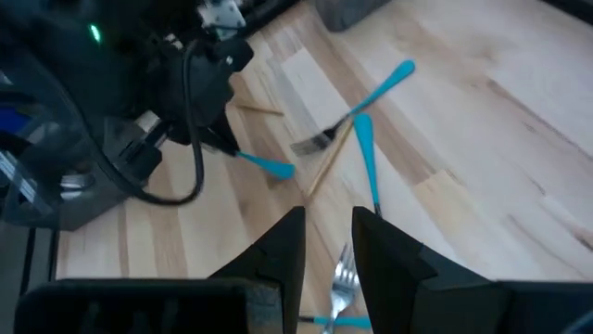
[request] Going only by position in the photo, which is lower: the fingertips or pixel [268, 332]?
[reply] pixel [268, 332]
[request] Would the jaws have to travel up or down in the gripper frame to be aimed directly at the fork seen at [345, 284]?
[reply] down
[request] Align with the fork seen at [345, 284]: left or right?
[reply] right
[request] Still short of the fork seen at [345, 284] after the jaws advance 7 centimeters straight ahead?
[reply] yes
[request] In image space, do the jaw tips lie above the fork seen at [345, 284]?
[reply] yes
